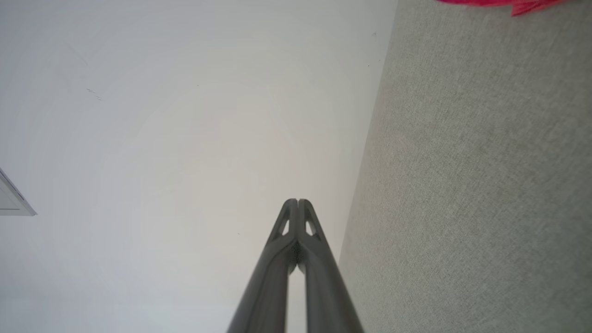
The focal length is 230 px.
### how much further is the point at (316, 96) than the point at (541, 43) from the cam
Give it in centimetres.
41.3

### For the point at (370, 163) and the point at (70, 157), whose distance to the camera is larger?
point at (70, 157)

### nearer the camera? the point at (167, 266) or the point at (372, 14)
point at (372, 14)

